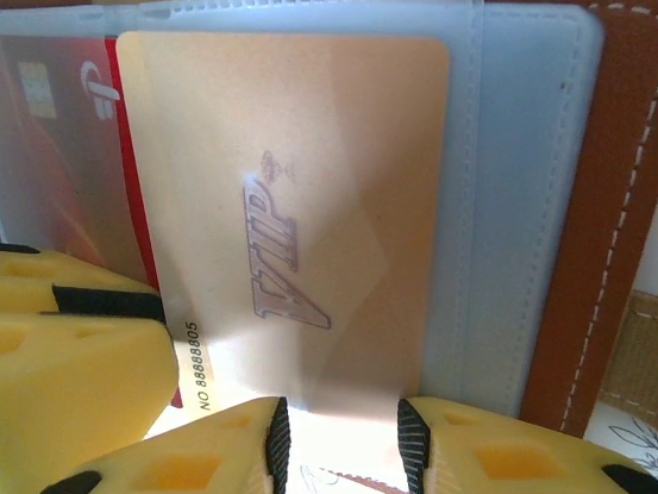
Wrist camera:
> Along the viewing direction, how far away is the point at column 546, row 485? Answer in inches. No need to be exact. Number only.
2
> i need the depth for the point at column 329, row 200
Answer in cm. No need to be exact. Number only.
8
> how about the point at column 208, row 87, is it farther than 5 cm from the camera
yes
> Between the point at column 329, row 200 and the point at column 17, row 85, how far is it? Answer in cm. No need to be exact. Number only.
8
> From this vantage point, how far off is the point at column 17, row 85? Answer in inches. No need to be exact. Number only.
4
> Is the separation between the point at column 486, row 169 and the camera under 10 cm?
yes
